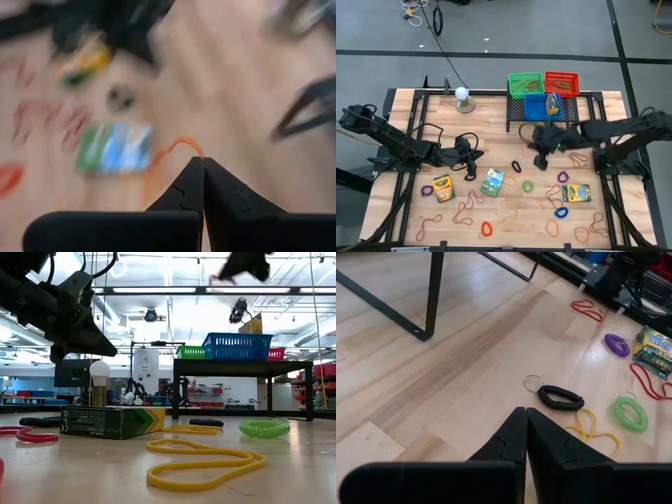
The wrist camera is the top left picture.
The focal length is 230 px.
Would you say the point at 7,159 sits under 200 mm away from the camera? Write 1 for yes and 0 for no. 0
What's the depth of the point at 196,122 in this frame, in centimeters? Maybe 39 cm.
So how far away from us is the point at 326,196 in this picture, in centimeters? Looks like 31 cm.
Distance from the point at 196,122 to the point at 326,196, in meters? My estimate is 0.22 m.
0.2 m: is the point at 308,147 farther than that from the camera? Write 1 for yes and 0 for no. 1
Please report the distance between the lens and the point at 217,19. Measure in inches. 19 in or so.
